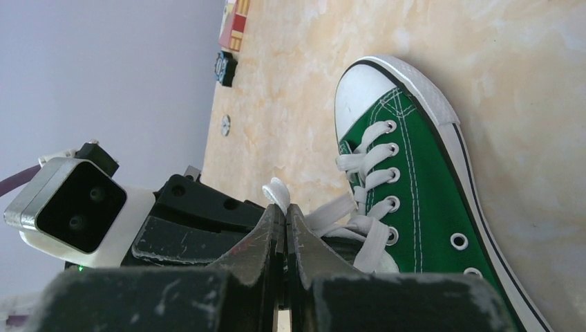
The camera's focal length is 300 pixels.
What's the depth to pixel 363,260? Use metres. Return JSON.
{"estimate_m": 0.136}
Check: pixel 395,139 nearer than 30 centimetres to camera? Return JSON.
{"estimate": true}
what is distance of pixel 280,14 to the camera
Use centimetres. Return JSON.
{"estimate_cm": 40.5}
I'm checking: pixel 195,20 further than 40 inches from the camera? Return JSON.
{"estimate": false}
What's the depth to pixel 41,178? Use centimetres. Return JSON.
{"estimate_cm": 15.2}
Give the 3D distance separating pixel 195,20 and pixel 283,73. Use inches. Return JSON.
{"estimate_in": 13.4}
